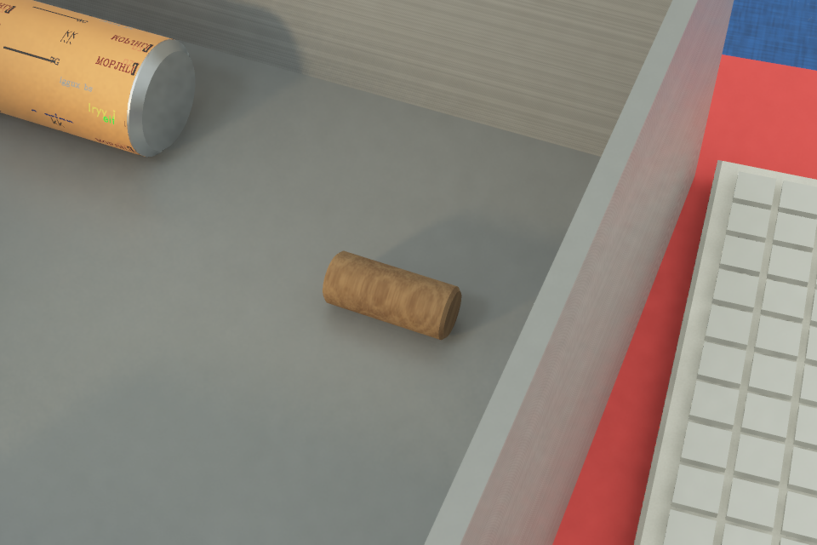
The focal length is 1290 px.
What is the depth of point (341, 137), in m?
0.59
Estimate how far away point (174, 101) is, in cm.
57.1
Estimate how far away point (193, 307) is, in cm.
52.6
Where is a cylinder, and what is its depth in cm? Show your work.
Position in the image: (391, 295)
Opposite edges: (325, 273), (457, 315)
Size in the image = √((457 − 325)² + (315 − 273)²) = 139 px
Actual size ≈ 5.5 cm
Depth = focal length × actual size ÷ size in the image = 1290 × 5.5 ÷ 139 = 51.0 cm
